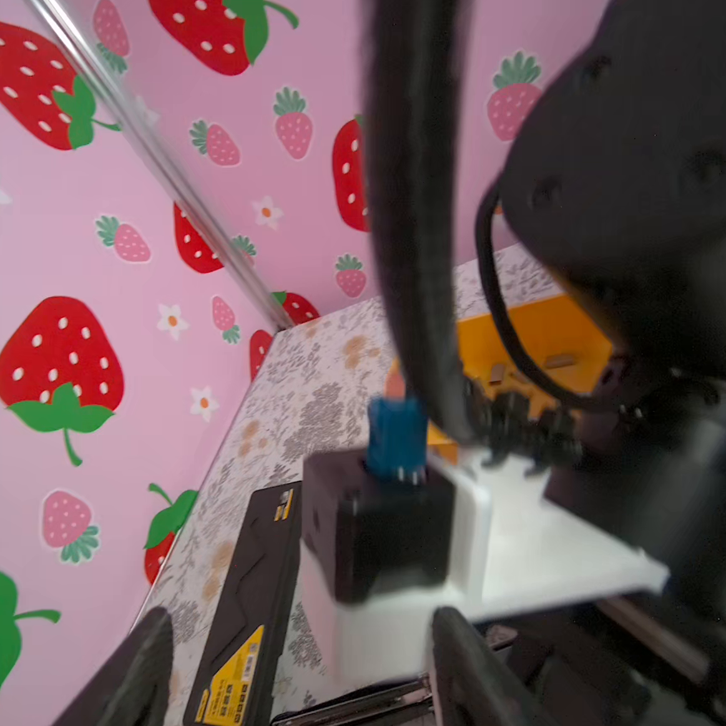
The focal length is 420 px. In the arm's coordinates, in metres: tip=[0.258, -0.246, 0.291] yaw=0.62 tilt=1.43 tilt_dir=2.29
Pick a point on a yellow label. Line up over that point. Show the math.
Yellow label: pixel (224, 701)
Going straight down, the gripper lands at: (316, 640)
Offset right in the picture ~ -0.267 m
Offset up in the picture ~ 0.107 m (measured in the arm's xy plane; from this camera angle, the point appears below the landing spot)
Picture right, in the arm's axes = (cos(yaw), sin(yaw)) = (cos(0.62), sin(0.62)) = (0.814, 0.581)
Picture up, in the arm's axes = (-sin(yaw), cos(yaw)) = (-0.581, 0.814)
Move = offset right * picture right + offset up * picture up = -0.267 * (0.814, 0.581) + 0.107 * (-0.581, 0.814) = (-0.280, -0.068) m
Target = tip + move = (0.258, -0.246) + (-0.280, -0.068) = (-0.022, -0.314) m
Distance to move = sqrt((-0.280)**2 + (-0.068)**2) = 0.288 m
Lined up before the move (within 0.02 m)? 0.288 >= 0.02, so no
